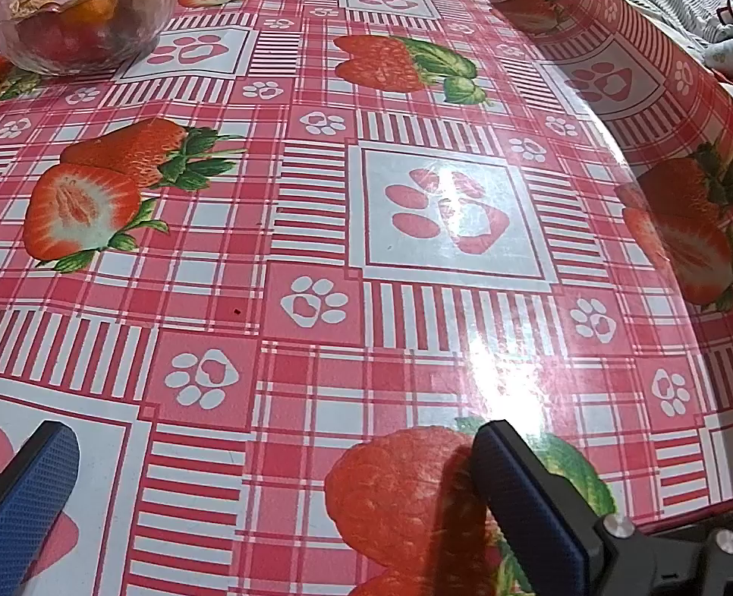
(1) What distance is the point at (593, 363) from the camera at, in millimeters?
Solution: The depth is 141 mm.
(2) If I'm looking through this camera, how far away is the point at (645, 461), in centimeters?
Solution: Around 12.3 cm.
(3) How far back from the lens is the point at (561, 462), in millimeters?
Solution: 120 mm, roughly.
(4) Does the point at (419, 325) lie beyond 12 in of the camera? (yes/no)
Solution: no
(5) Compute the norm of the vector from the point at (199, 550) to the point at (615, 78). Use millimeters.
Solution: 316 mm
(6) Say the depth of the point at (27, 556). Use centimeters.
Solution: Around 6.5 cm.
